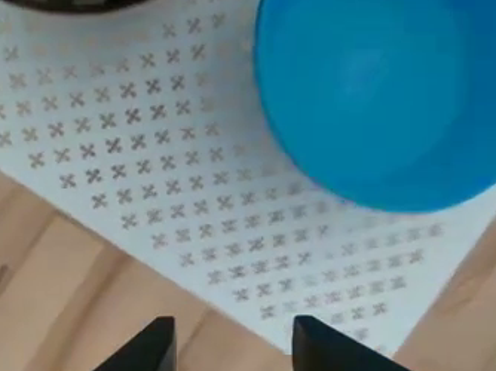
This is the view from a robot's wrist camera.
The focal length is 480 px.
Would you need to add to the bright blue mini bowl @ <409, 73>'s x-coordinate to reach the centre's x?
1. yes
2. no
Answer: 2. no
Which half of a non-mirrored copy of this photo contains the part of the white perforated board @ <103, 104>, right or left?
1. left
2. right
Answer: 1. left
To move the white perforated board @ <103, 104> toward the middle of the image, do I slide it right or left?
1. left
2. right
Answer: 2. right
